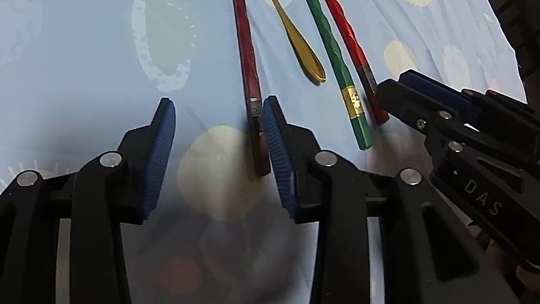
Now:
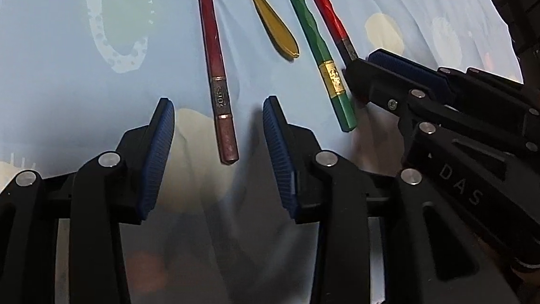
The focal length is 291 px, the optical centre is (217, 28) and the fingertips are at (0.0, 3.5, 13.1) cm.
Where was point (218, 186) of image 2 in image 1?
[251, 197]
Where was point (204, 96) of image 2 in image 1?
[241, 116]
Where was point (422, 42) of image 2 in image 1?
[434, 70]
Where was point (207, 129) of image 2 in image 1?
[244, 145]
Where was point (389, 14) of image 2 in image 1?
[406, 43]
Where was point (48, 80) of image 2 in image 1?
[94, 96]
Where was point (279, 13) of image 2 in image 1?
[308, 40]
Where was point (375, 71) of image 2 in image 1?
[405, 92]
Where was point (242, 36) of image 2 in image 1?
[276, 61]
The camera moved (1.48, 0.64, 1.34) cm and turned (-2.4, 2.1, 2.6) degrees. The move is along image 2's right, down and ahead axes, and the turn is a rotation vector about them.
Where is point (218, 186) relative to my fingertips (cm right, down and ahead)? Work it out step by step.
Match in image 1: (251, 197)
Lens distortion: too large to triangulate
Depth ≈ 11.3 cm
Right of the camera ≈ 0.0 cm
Down from the camera ≈ 6.9 cm
From the fingertips = (right, down, depth) − fingertips = (0.0, 6.9, 11.3) − (0.0, 3.5, 13.1) = (0.0, 3.4, -1.8) cm
Between the fingers? no
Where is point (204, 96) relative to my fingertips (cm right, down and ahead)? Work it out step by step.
Match in image 1: (241, 116)
Lens distortion: small
Corrected for the turn = (241, 116) rotated by (2.4, -2.1, -2.6) degrees = (234, 102)
Disparity in x = 234 − 204 = 30 px
Pixels from centre = 234 − 217 = 17 px
Depth = (focal length × move right − pixels from centre × move ahead) ÷ disparity = (291 × 1.48 − 17 × 1.34) ÷ 30 = (430.68 − 22.78) ÷ 30 = 407.9 ÷ 30 = 13.6 cm
Right of the camera = (x − centre x) × depth ÷ focal length = (204 − 217) × 13.6 ÷ 291 = -0.6 cm
Down from the camera = (y − centre y) × depth ÷ focal length = (96 − 28) × 13.6 ÷ 291 = 3.2 cm
From the fingertips = (right, down, depth) − fingertips = (-0.6, 3.2, 13.6) − (0.0, 3.5, 13.1) = (-0.6, -0.3, 0.5) cm
Between the fingers? maybe
